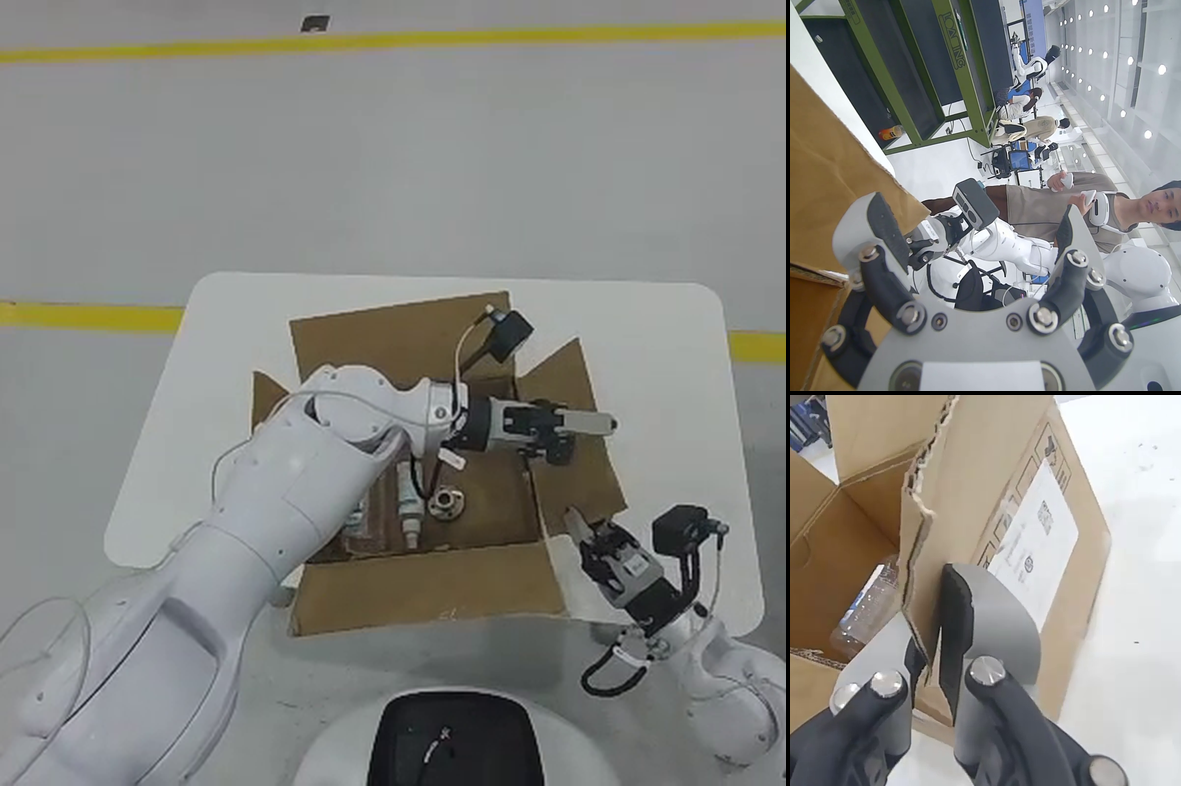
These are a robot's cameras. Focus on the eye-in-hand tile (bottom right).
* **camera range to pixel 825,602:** 42 cm
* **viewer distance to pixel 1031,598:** 22 cm
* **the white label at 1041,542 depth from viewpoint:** 23 cm
